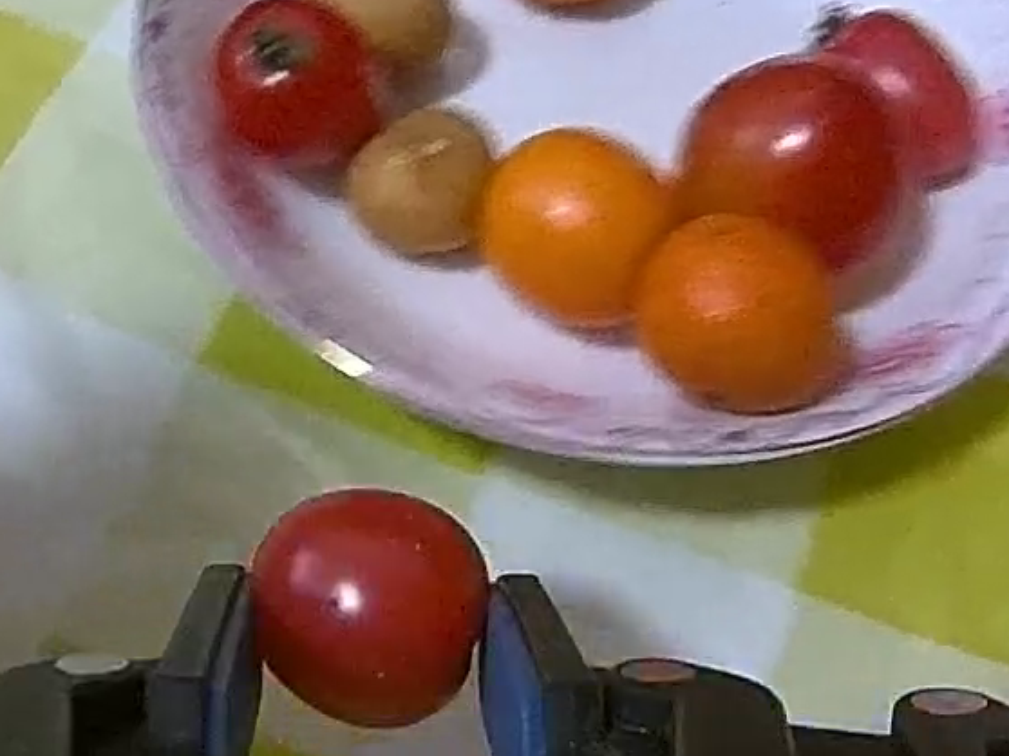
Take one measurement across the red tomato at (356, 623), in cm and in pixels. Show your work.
Actual size: about 2.6 cm
Opposite edges: (324, 714), (404, 493)
Apparent size = sqrt((404 - 324)^2 + (714 - 493)^2) = 235 px
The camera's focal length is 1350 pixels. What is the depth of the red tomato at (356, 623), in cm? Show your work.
Distance from the camera = focal length * actual size / apparent size = 1350 * 2.6 / 235 = 14.9 cm
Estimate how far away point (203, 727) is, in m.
0.109
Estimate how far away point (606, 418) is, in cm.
20.9
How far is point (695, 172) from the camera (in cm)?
22.2
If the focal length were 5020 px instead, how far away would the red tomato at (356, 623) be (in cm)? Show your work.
Distance from the camera = focal length * actual size / apparent size = 5020 * 2.6 / 235 = 55.5 cm
